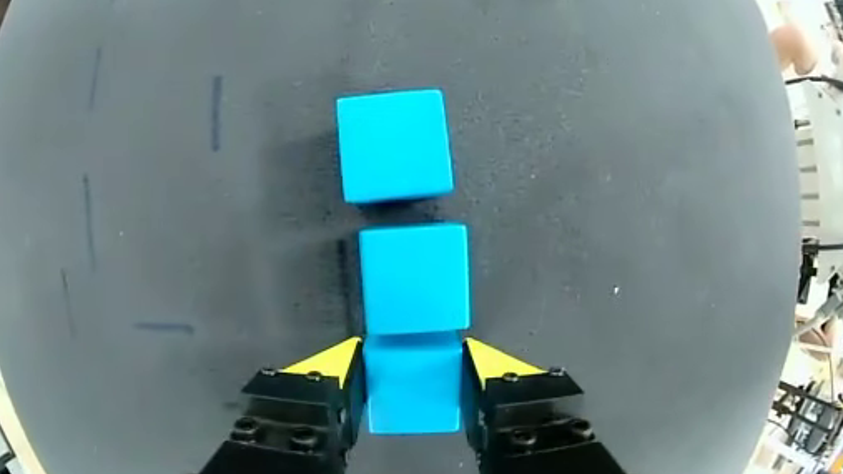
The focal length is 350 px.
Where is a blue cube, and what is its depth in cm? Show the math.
Position in the image: (389, 132)
Opposite edges: (340, 152), (448, 140)
Size in pixels = √((448 - 340)² + (152 - 140)²) = 109 px
Actual size ≈ 3.0 cm
Depth = focal length · actual size / size in pixels = 350 · 3.0 / 109 = 9.6 cm
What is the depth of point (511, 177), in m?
0.13
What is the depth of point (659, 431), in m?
0.13
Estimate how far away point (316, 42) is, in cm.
12.3
